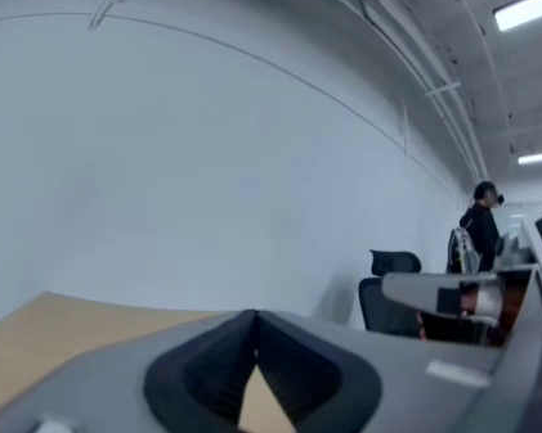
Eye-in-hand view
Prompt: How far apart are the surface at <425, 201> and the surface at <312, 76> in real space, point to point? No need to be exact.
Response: 2.01m

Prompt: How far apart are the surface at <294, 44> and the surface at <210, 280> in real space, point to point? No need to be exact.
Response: 1.69m

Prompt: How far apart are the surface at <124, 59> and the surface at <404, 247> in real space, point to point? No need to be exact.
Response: 2.57m

